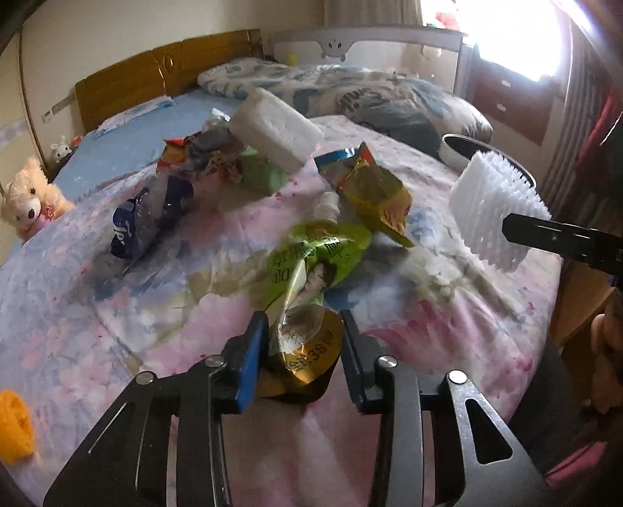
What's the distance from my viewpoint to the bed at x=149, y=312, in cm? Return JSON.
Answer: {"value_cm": 15.4}
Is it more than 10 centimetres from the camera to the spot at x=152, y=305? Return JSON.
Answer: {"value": true}
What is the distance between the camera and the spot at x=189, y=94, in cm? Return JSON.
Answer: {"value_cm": 146.9}
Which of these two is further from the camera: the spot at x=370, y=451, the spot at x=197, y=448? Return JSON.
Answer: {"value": "spot at x=370, y=451"}
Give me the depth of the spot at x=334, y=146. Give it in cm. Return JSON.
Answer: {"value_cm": 33.4}
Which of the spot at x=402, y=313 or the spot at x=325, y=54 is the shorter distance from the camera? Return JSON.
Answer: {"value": "spot at x=402, y=313"}
